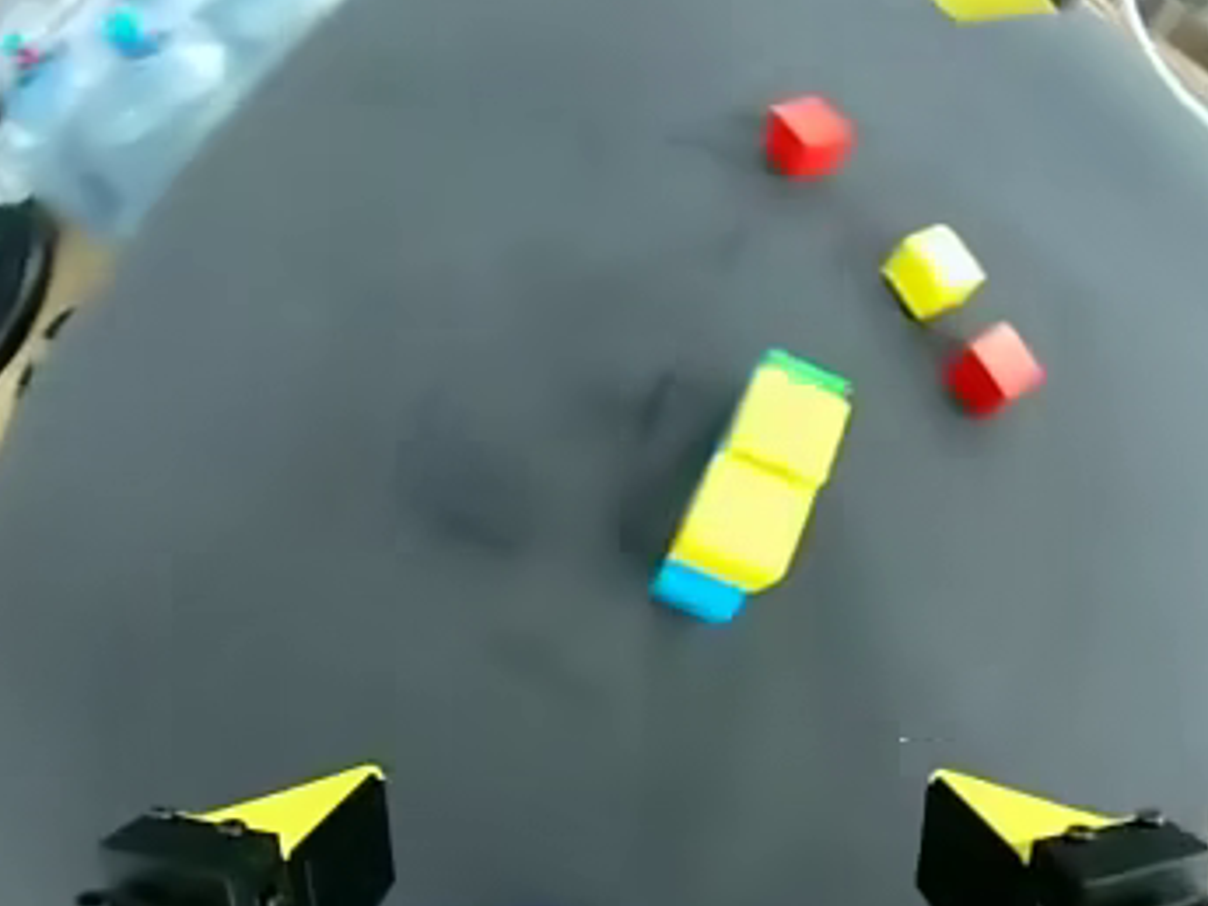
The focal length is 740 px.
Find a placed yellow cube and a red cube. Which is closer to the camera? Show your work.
Placed yellow cube: pixel (786, 428), depth ≈ 22.4 cm
Red cube: pixel (996, 365), depth ≈ 30.9 cm
Compare the depths: 22.4 < 30.9
Closer to the camera: placed yellow cube
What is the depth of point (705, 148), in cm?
35.6
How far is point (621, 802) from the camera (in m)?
0.27
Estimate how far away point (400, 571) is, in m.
0.29
